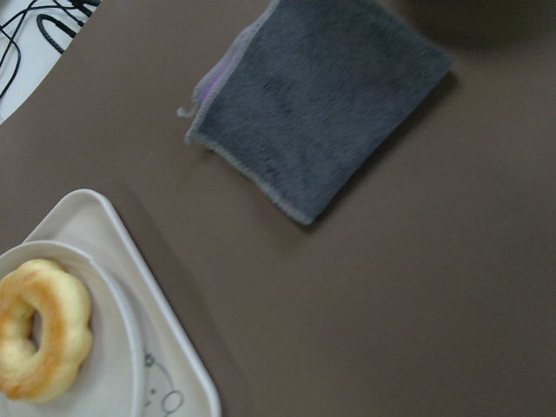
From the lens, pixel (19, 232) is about 356 millimeters away.
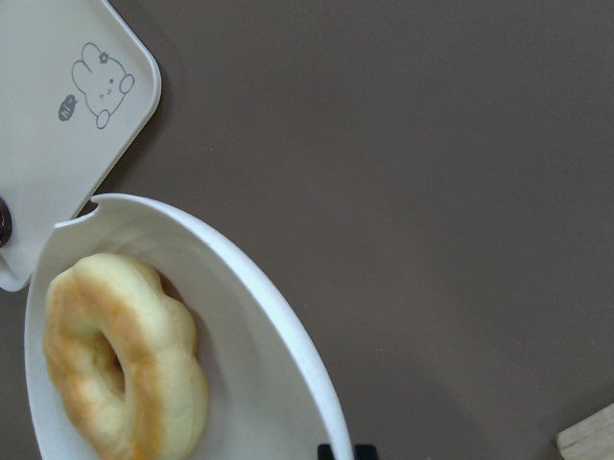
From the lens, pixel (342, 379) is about 337 millimeters away.
